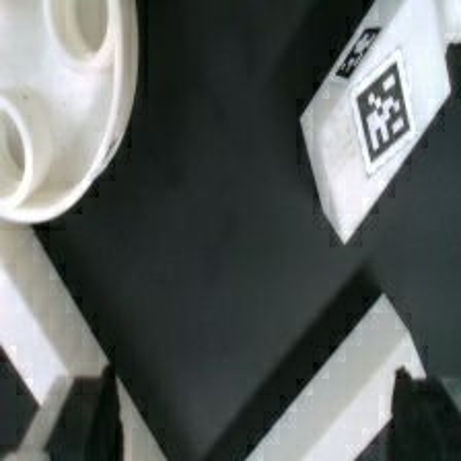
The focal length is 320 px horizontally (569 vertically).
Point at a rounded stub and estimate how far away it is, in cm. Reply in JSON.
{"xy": [83, 31], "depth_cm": 16.6}
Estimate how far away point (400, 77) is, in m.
0.150
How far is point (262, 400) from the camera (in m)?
0.217
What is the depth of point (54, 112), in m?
0.170
